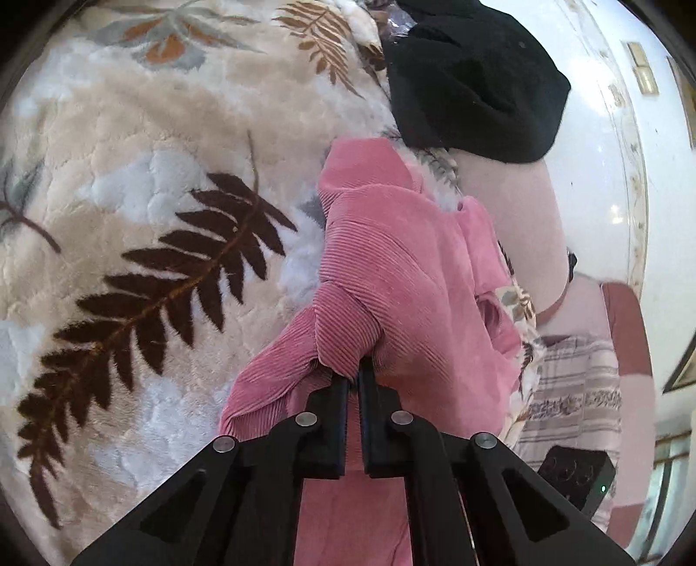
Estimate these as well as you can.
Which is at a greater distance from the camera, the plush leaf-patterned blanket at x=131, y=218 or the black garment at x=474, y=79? The black garment
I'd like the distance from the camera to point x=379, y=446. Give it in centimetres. 7.0 centimetres
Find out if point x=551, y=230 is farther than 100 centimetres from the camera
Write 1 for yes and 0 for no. 0
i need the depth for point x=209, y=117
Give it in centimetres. 17.0 centimetres
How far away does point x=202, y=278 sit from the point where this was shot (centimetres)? 15.2 centimetres
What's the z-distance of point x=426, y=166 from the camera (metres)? 0.372 metres
